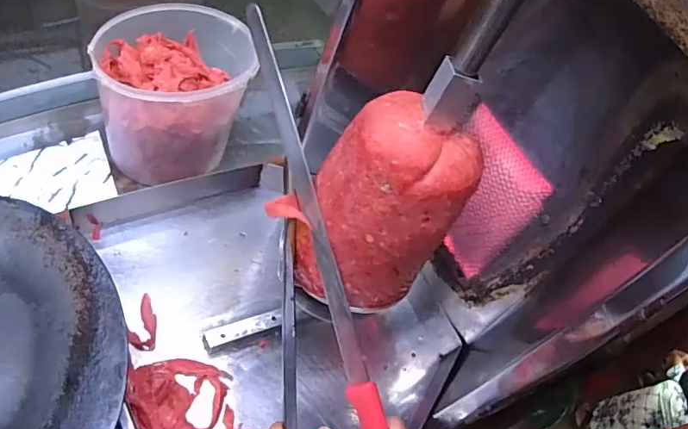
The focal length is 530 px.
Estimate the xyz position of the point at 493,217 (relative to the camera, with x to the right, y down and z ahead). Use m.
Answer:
(0.148, 0.000, 0.513)

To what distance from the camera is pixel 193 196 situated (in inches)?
26.45

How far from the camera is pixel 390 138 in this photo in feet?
1.22

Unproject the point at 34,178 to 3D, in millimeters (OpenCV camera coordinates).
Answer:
(-431, -68, 656)

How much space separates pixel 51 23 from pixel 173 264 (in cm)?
60.0

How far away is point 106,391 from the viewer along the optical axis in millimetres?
379

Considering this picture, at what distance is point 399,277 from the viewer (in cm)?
45.4

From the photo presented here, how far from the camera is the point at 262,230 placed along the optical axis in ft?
2.23

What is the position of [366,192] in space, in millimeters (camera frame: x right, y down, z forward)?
(17, -16, 391)

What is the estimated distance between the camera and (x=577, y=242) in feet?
1.47

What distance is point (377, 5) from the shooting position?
60.6 centimetres

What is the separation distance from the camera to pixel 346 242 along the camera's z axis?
1.408ft

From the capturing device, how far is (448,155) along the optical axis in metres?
0.38
